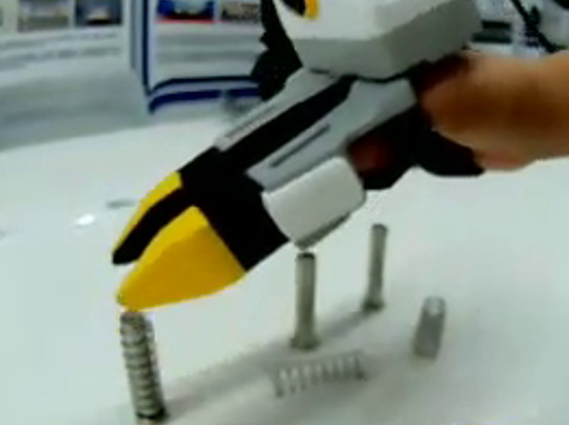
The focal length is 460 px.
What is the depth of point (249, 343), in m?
0.265
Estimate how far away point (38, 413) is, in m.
0.191
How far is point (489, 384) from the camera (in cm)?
22.7
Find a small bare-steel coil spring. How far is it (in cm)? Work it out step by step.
Pixel: (297, 375)
Endpoints: (273, 382), (364, 361)
Size in the image = sqrt((364 - 273)**2 + (382 - 361)**2) = 93 px
Physical size ~ 5.0 cm
Depth = focal length * physical size / size in the image = 460 * 5.0 / 93 = 24.7 cm
